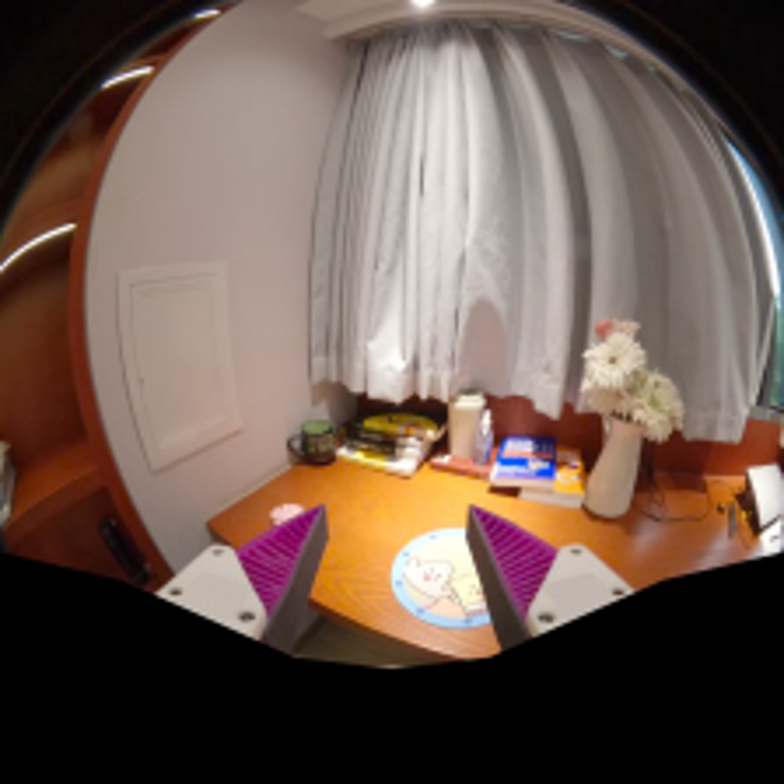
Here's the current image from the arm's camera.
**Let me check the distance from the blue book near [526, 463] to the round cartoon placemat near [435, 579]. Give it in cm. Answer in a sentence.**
The distance of the blue book near [526, 463] from the round cartoon placemat near [435, 579] is about 35.2 centimetres.

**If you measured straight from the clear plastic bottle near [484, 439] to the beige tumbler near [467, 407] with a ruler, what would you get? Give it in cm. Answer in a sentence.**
Between the clear plastic bottle near [484, 439] and the beige tumbler near [467, 407], the distance is 8.3 centimetres.

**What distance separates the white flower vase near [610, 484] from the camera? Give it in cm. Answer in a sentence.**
From the lens, the white flower vase near [610, 484] is about 47.3 centimetres away.

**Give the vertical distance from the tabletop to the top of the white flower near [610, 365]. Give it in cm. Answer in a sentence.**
Measured up from the tabletop, the highest point of the white flower near [610, 365] is at 36.2 centimetres.

